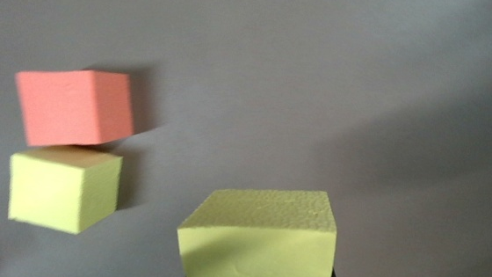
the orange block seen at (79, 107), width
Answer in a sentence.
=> I'd estimate 5.8 cm.
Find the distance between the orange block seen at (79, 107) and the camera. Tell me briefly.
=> Around 27.2 cm.
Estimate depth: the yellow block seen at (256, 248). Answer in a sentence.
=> I'd say 12.2 cm.
